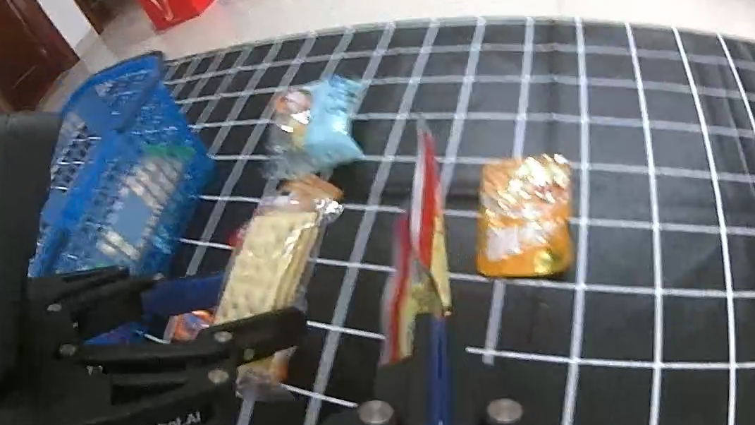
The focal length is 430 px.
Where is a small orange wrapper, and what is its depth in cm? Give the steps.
Position in the image: (526, 195)
Edge pixels: (479, 216), (569, 216)
Span in pixels = 569 - 479 = 90 px
True span ≈ 6.3 cm
Distance from the camera = focal length · true span / span in pixels = 430 · 6.3 / 90 = 30.1 cm
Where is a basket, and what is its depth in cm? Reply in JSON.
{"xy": [130, 169], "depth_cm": 27.5}
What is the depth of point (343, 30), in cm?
47.6
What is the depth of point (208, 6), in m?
1.764
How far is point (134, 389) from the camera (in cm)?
10.0
